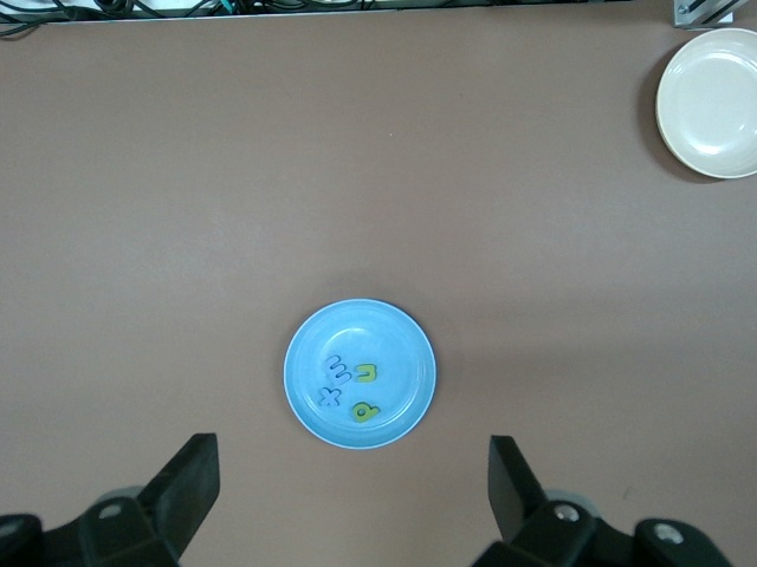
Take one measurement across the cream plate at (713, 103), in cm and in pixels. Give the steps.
Physical size ≈ 19.2 cm
Edges: (706, 33), (706, 175)
Size in the image = 175 - 33 = 142 px
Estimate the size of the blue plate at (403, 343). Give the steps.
Physical size ≈ 20.2 cm
Edges: (283, 374), (437, 374)
Size in the image = 437 - 283 = 154 px
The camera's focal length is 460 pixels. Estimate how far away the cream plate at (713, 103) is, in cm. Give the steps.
Depth = focal length × physical size / size in the image = 460 × 19.2 / 142 = 62.2 cm
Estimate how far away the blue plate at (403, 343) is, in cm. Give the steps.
Depth = focal length × physical size / size in the image = 460 × 20.2 / 154 = 60.3 cm
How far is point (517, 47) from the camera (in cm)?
62.7
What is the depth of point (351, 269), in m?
0.62
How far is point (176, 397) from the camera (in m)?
0.62
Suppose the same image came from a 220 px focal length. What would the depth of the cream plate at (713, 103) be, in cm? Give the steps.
Depth = focal length × physical size / size in the image = 220 × 19.2 / 142 = 29.7 cm
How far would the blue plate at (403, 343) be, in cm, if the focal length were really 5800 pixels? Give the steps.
Depth = focal length × physical size / size in the image = 5800 × 20.2 / 154 = 760.8 cm
